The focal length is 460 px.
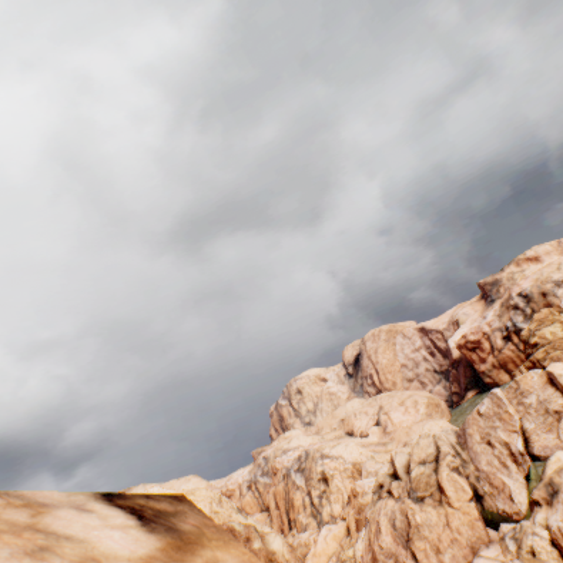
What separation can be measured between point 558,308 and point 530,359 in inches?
213

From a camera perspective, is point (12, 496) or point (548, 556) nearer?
point (12, 496)

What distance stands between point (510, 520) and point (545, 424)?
749cm

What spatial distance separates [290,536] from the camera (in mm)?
80111

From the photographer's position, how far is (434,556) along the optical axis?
110 feet

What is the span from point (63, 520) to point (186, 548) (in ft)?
1.38

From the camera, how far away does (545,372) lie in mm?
36211

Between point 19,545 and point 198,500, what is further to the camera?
point 198,500

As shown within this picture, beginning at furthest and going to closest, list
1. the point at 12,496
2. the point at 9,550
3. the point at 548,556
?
the point at 548,556 > the point at 12,496 > the point at 9,550

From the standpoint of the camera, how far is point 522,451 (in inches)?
1305

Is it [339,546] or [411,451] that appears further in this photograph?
[339,546]

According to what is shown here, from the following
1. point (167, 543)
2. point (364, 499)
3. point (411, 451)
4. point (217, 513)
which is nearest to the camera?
point (167, 543)

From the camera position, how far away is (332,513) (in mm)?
78180

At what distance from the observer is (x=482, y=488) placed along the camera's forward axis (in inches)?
1377

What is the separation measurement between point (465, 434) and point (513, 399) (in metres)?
5.00

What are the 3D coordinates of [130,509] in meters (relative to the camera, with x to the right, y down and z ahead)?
(-0.58, 0.89, 1.96)

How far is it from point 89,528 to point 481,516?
127 ft

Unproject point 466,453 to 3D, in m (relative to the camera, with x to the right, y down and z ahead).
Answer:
(15.16, 13.69, 36.95)

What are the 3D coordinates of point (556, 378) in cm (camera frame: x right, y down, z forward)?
(2152, 738, 3447)

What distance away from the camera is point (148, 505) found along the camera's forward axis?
2.08m

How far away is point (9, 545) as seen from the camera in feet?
4.57

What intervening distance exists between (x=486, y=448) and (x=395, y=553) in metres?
10.4

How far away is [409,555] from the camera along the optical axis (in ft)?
114
